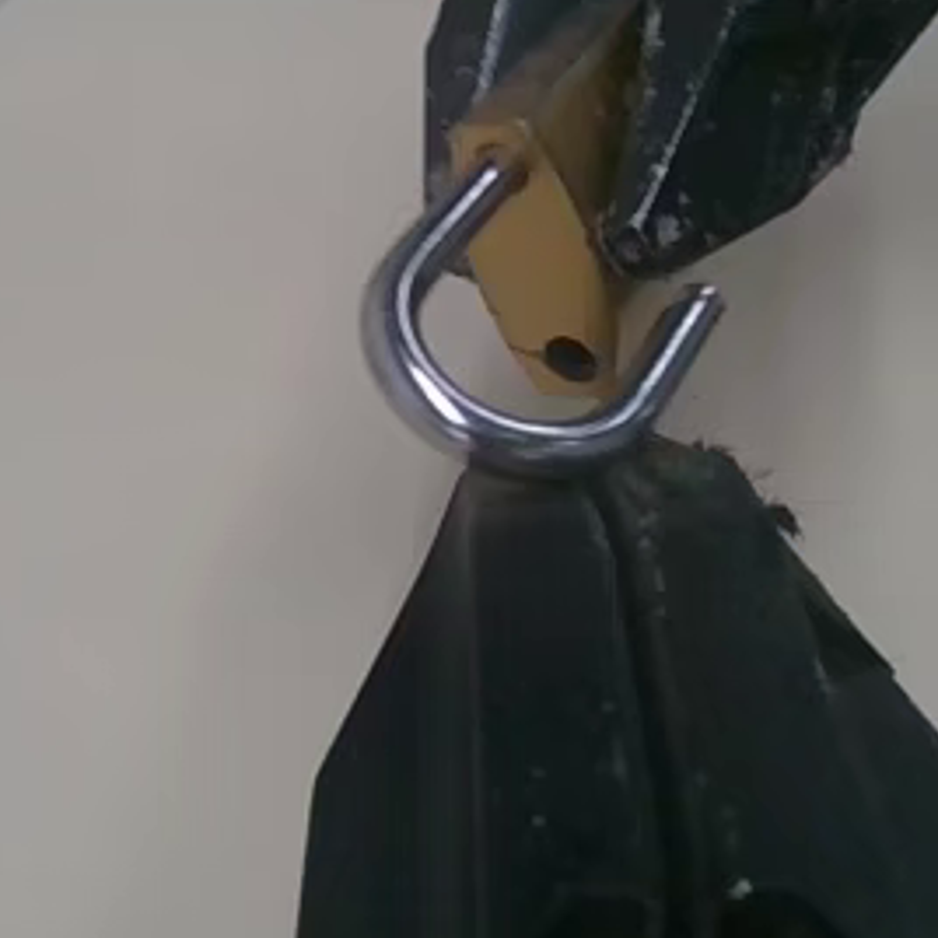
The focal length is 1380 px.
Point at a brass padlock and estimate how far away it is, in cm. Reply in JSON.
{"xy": [558, 113], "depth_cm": 9.5}
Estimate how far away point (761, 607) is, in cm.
7.2
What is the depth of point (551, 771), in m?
0.063
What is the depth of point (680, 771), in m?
0.063
